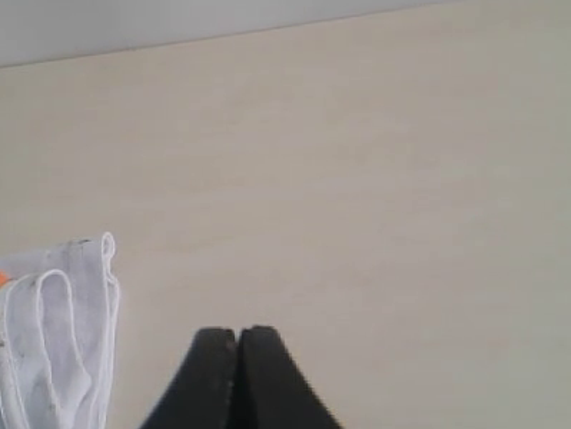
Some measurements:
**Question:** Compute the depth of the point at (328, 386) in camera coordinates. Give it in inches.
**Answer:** 12.3 in

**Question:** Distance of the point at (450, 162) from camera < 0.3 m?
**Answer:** No

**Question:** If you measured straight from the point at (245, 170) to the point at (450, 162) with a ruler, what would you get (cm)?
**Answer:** 11.6 cm

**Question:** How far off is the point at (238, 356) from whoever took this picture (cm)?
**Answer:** 10.4 cm

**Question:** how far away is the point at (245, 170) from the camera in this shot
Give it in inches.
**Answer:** 16.4 in

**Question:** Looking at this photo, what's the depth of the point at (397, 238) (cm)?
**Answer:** 36.3 cm

